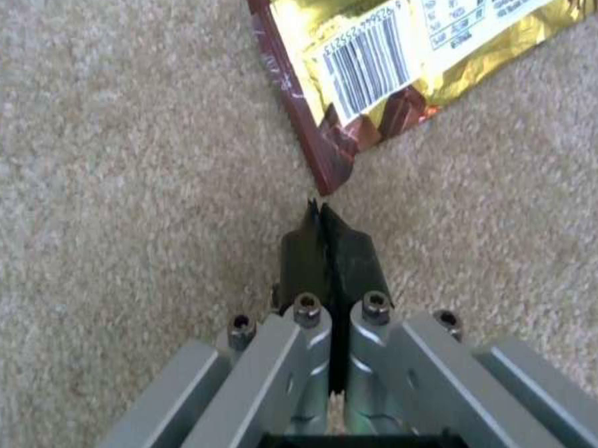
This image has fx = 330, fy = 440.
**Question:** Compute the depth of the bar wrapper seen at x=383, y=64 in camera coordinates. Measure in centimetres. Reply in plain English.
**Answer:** 12.8 centimeters, roughly.

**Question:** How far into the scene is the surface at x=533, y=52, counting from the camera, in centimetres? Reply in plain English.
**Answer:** Maybe 16.3 centimeters.

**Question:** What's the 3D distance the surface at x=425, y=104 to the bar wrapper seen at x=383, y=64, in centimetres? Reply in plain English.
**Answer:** Around 2.5 centimeters.

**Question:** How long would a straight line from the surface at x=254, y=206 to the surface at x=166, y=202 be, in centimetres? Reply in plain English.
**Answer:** Looks like 3.5 centimeters.

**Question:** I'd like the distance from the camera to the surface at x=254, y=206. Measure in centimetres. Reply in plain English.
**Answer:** 13.3 centimeters or so.

